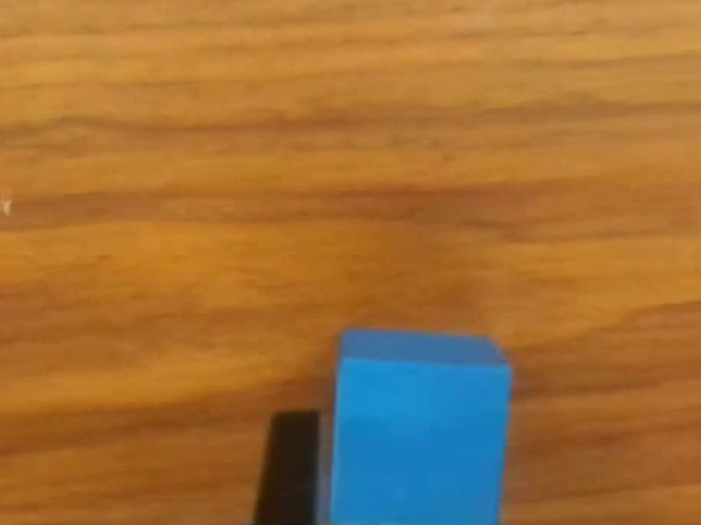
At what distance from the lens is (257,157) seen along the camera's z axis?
218 mm

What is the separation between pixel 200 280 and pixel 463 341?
0.173 feet

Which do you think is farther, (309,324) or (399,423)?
(309,324)

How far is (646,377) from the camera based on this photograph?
0.723ft

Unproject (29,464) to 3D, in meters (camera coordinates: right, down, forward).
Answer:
(-0.065, 0.041, 0.227)

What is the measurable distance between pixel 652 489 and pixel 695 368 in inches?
1.03

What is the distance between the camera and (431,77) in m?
0.21

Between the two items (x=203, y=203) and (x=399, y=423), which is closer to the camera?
(x=399, y=423)

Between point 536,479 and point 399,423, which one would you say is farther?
point 536,479

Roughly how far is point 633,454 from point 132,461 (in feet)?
0.33

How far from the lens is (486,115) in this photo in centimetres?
21.5

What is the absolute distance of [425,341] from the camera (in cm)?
21.0

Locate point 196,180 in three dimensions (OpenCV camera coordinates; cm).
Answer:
(-3.0, -1.6, 21.9)

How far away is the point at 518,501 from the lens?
0.23 metres

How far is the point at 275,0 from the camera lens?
214 mm

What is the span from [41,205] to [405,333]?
2.94 inches

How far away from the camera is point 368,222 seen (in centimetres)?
21.8
